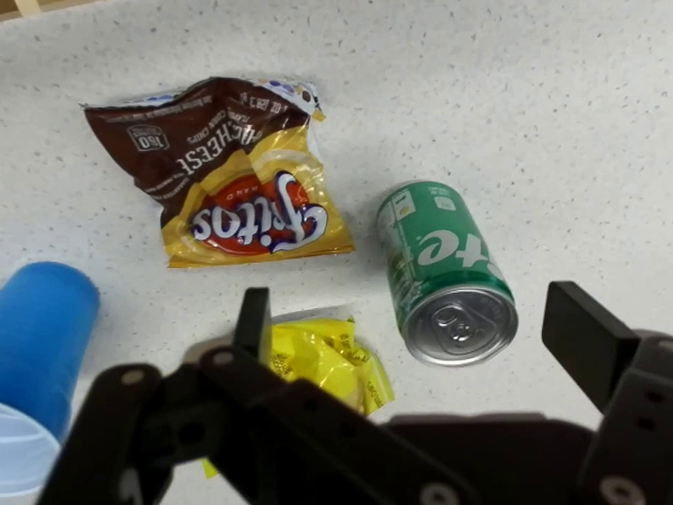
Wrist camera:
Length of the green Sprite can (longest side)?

4.3 inches

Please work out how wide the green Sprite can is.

2.1 inches

